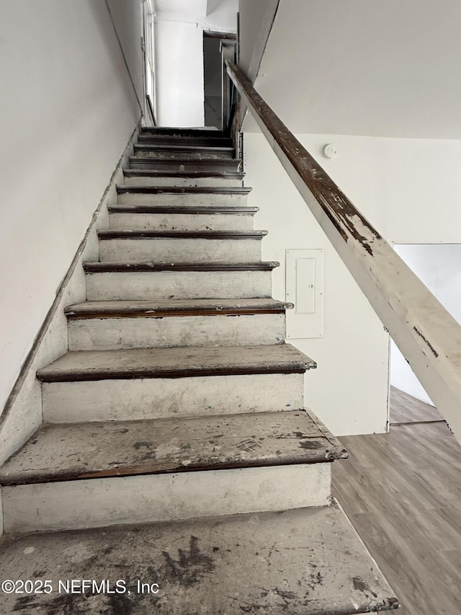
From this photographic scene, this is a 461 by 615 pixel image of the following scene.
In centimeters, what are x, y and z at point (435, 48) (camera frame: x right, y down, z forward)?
(100, -127, 172)

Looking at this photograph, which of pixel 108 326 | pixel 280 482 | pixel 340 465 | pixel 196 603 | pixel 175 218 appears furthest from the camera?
pixel 340 465

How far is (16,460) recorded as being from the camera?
0.87 m

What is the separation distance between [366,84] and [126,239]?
1680 mm

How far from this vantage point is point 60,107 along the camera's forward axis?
4.23 feet

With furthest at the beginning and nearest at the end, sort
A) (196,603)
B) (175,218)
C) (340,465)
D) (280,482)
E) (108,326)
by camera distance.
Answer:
(340,465) > (175,218) > (108,326) > (280,482) > (196,603)

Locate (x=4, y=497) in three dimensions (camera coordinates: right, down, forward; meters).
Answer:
(-0.53, 0.45, 0.83)

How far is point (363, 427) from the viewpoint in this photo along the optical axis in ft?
10.2

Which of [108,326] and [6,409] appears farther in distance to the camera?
[108,326]

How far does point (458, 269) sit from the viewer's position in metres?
4.23

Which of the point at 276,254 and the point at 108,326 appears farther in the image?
the point at 276,254

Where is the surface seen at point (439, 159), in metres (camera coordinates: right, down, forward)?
(1.84, -1.30, 3.09)

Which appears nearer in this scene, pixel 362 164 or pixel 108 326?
pixel 108 326

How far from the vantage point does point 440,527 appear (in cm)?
204

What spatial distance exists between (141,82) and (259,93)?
87.7 inches

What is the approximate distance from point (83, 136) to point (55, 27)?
40 centimetres

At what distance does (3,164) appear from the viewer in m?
0.89

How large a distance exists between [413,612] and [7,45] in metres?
2.52

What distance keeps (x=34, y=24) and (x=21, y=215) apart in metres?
0.61

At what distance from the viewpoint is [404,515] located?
214 centimetres

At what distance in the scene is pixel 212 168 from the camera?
9.30 feet

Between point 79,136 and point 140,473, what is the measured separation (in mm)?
1394

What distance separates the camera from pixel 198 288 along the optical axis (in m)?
1.61
